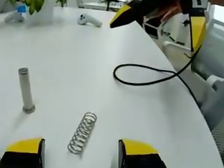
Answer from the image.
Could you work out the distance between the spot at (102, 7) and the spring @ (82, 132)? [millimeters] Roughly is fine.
3267 mm
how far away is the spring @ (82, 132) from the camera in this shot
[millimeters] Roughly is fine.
152 mm
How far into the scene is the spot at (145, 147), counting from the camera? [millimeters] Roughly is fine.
98 mm
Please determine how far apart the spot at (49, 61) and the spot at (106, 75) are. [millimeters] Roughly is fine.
126 mm
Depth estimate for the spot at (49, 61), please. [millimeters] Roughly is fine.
297 mm
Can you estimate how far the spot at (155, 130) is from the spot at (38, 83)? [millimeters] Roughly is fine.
189 mm
